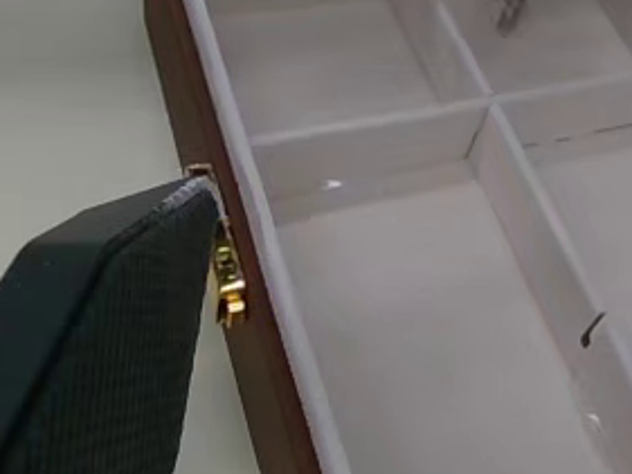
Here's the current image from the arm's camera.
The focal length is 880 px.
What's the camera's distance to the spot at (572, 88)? It's roughly 274 mm from the lens.
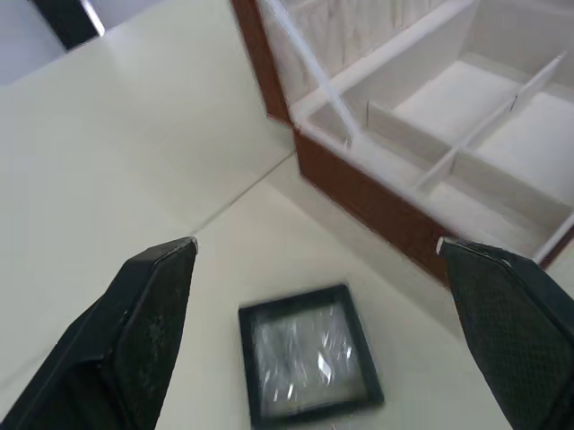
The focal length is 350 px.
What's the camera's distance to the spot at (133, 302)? It's roughly 63 mm from the lens.
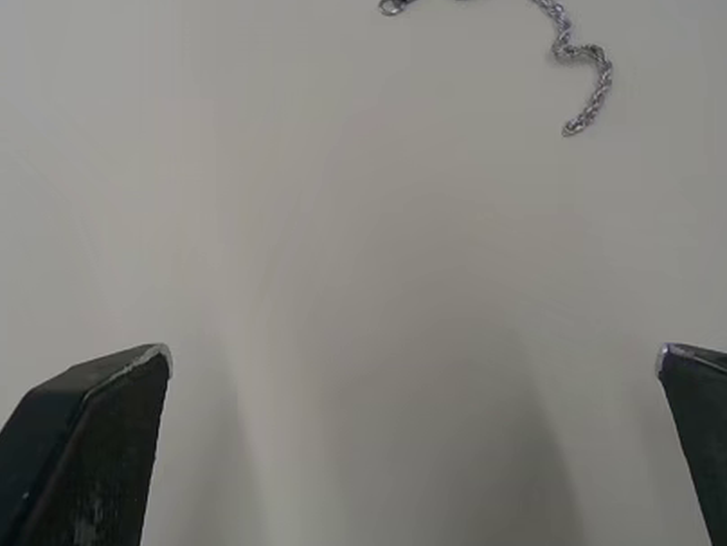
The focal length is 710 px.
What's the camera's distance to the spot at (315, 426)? It's roughly 124 mm from the lens.
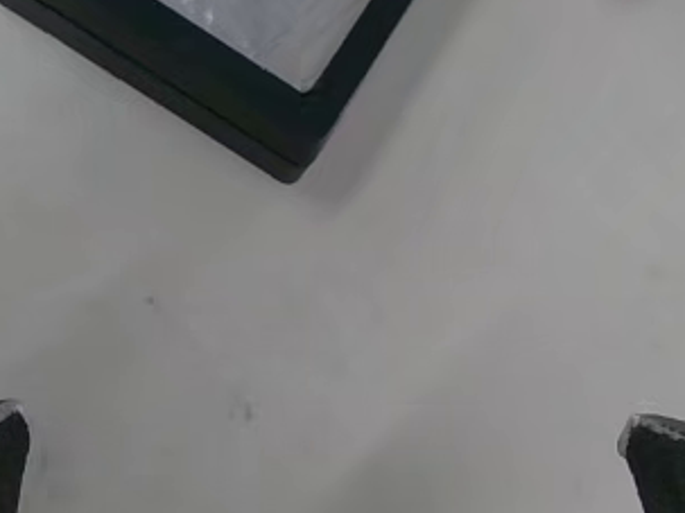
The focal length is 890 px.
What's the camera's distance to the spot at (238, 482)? It's roughly 142 mm from the lens.
